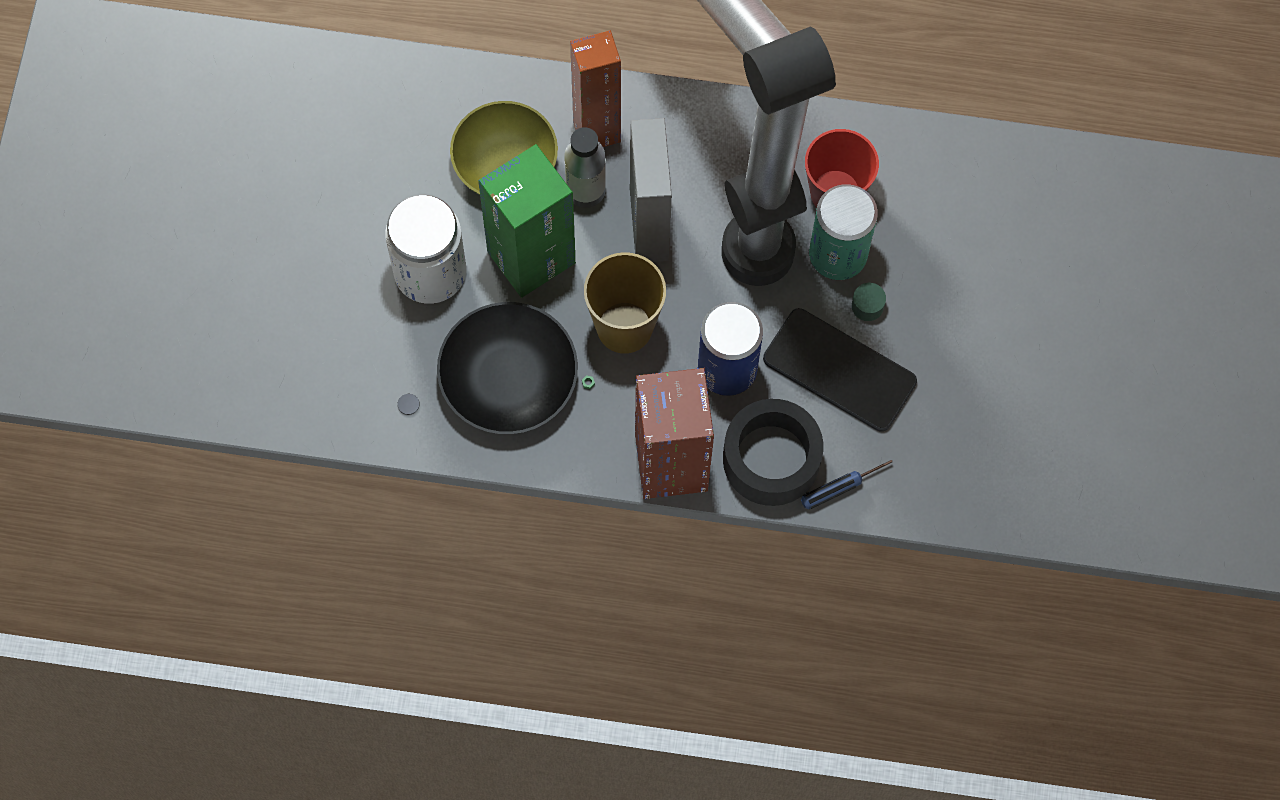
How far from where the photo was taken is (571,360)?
2.727m

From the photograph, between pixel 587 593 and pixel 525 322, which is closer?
pixel 525 322

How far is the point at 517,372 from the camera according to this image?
274.5cm

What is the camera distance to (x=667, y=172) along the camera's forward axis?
2633 millimetres

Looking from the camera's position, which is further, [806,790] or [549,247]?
[549,247]

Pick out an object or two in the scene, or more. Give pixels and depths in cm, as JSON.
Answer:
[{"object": "box", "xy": [650, 188], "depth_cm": 262.7}, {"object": "coin", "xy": [408, 404], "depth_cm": 273.3}]

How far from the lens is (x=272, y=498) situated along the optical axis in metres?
3.619

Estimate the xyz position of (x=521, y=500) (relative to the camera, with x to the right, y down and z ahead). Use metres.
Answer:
(-0.172, 0.146, 3.621)

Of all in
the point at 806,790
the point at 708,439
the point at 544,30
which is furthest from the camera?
the point at 544,30

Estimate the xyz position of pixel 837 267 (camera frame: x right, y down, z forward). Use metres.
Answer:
(0.218, -0.146, 2.750)

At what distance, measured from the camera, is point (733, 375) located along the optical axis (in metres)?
2.676

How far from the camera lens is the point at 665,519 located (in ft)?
11.855

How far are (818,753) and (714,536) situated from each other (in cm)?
144.5

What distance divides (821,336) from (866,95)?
45.89 inches

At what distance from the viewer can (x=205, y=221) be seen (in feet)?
9.206

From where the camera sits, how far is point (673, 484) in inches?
104.90

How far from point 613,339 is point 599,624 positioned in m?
0.942

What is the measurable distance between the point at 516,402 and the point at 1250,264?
0.839m
